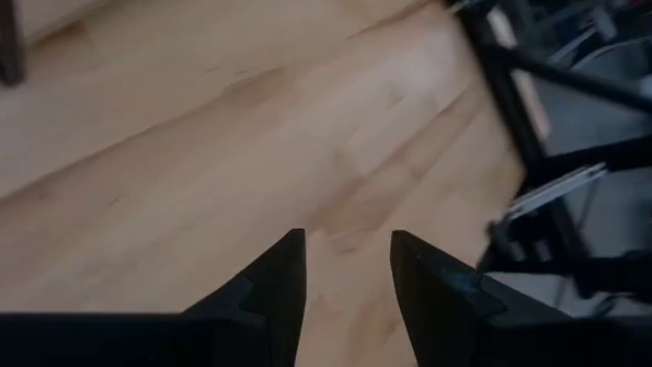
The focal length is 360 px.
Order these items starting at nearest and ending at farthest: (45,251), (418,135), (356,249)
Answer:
(45,251) < (356,249) < (418,135)

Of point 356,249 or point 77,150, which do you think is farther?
point 356,249

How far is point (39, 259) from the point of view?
19.3 cm

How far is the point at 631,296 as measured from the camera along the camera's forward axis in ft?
2.089

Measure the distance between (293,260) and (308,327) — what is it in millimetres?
238

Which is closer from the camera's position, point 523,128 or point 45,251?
point 45,251

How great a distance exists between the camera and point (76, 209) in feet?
0.680

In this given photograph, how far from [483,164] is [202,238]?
441 mm

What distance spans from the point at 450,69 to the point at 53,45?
18.86 inches

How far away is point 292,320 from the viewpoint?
3.13 inches

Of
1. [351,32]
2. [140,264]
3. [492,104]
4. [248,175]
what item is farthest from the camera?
[492,104]

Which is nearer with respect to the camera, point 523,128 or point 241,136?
point 241,136

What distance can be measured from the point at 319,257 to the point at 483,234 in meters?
0.297

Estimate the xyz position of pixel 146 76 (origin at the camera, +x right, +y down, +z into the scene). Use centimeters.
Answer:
(-12.6, -7.5, 24.6)

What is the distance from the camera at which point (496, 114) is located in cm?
59.9

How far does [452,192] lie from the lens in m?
0.470

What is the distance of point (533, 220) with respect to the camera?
2.162ft

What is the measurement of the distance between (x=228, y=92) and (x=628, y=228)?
472.6 centimetres

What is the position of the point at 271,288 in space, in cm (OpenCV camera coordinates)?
(-1.0, 2.0, 6.7)

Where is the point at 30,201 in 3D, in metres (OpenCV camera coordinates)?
(-0.166, 0.010, 0.194)

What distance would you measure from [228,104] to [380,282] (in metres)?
0.224

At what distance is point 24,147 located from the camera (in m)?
0.197

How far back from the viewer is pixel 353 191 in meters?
0.357
